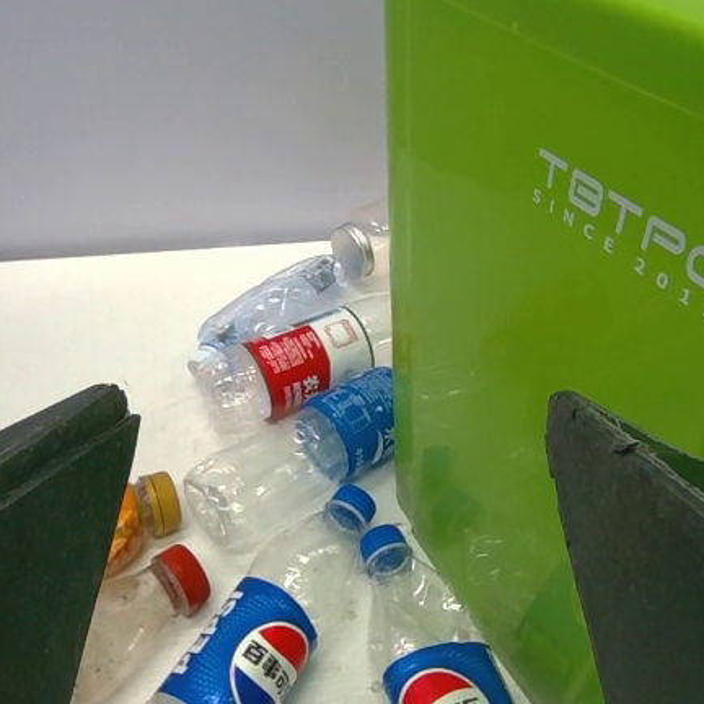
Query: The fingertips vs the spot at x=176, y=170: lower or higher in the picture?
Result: lower
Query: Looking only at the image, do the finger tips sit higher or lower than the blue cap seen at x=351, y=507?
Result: higher
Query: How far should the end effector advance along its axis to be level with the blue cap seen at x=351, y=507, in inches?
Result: 4.6
